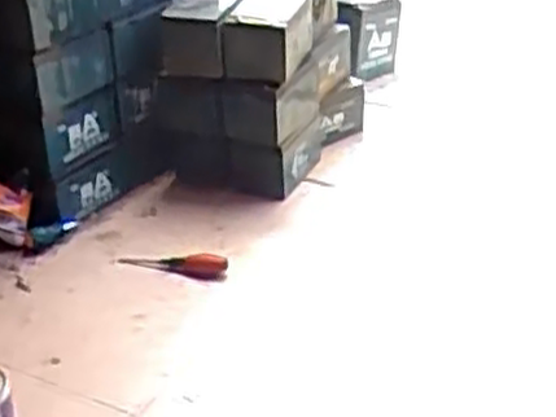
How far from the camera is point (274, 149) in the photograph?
4.801ft

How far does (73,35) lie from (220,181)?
34.4 cm

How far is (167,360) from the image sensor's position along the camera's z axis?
1.193 metres

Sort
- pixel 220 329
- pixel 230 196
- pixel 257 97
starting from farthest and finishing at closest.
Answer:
pixel 230 196, pixel 257 97, pixel 220 329

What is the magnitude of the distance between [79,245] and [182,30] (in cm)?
35.7

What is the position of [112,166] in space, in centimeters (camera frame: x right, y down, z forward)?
(-25.2, -6.4, 146.7)

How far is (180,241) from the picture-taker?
1.426 metres

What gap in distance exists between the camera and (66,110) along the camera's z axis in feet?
4.842

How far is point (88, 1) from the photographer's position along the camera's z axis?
4.305ft

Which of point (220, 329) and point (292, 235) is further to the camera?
point (292, 235)

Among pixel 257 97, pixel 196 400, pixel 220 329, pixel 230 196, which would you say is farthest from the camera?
pixel 230 196

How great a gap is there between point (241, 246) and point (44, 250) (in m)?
0.287

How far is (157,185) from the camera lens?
154.7cm

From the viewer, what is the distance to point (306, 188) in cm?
151.7

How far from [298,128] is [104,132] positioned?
344 mm

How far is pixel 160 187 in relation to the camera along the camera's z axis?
5.064ft

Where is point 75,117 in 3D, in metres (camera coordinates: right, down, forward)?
(-0.298, -0.135, 1.422)

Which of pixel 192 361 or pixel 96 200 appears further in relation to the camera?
pixel 96 200

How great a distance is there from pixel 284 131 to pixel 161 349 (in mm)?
548

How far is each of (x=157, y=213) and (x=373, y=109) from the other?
574 mm

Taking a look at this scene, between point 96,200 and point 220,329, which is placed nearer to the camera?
point 220,329

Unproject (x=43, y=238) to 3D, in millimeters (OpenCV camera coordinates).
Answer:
(-343, 44, 1413)

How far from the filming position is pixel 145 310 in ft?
4.212
